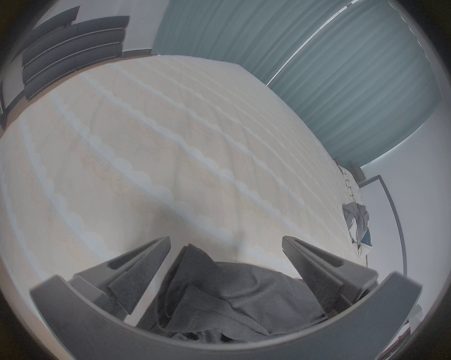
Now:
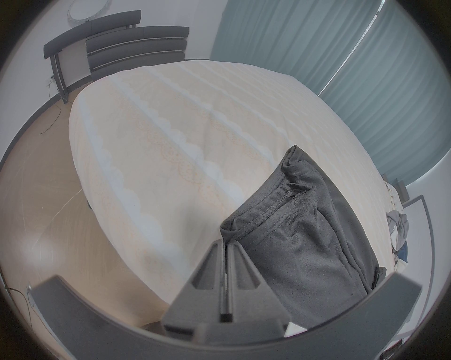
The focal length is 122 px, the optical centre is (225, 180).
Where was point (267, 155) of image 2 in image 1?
hidden
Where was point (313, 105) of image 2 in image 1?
[255, 100]
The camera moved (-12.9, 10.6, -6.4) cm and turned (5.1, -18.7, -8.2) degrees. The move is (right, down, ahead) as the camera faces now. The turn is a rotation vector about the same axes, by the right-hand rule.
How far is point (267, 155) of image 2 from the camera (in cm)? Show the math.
In image 1: hidden, so can't triangulate
Estimated depth ~ 15.9 cm
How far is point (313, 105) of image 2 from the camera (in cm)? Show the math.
In image 1: (255, 100)
Lens distortion: too large to triangulate
Estimated depth ~ 44.9 cm
